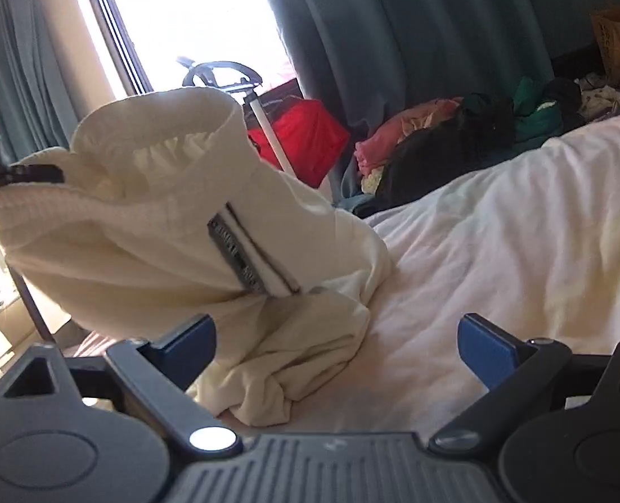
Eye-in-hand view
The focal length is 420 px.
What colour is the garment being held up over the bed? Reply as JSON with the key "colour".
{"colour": "cream"}
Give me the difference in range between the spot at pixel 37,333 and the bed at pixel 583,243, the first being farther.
93.4 cm
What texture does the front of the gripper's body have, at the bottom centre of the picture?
Ridged, with parallel grooves
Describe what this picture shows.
A piece of clothing is held up over a bed in front of a gripper, with a bright window, dark curtains and a pile of clothes in the background.
